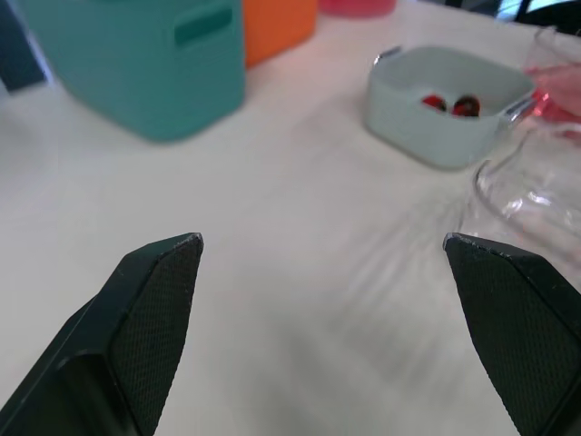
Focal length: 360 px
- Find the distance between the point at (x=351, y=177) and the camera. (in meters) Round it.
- 0.35 meters.
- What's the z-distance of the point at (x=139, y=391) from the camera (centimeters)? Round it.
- 6 centimeters.
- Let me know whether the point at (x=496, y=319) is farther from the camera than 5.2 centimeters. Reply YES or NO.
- YES.
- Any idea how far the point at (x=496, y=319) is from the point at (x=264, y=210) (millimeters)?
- 252 millimeters.
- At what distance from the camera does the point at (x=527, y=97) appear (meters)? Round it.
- 0.35 meters.
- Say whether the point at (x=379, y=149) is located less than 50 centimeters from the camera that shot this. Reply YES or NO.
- YES.
